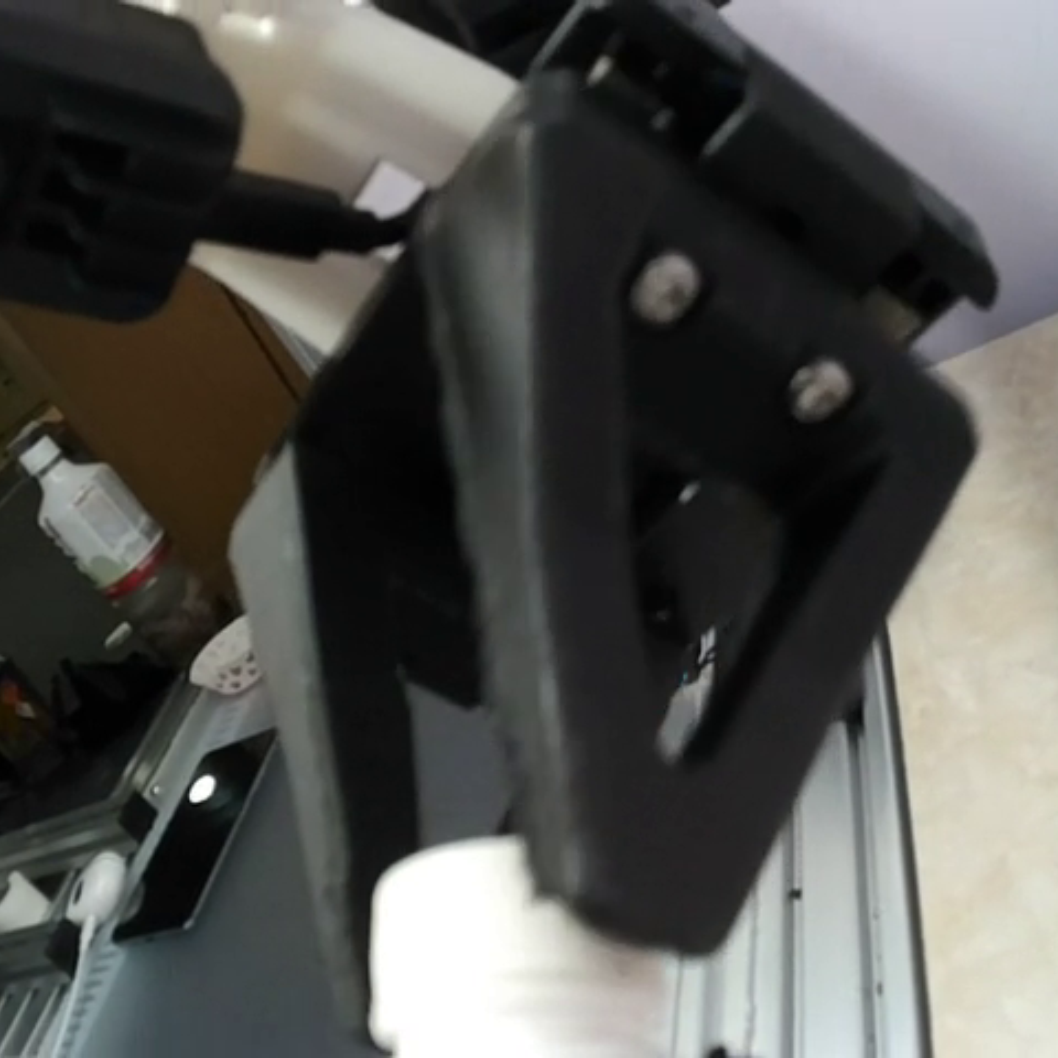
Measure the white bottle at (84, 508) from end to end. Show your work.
True size ≈ 12.8 cm
Edges: (29, 449), (141, 568)
Size in the image = √((141 − 29)² + (568 − 449)²) = 163 px
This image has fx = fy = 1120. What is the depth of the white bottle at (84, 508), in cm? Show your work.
Depth = focal length × true size ÷ size in the image = 1120 × 12.8 ÷ 163 = 88.0 cm
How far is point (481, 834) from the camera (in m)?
0.54
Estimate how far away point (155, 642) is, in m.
0.91
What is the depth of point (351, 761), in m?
0.12
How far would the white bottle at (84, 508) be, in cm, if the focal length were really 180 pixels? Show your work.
Depth = focal length × true size ÷ size in the image = 180 × 12.8 ÷ 163 = 14.1 cm
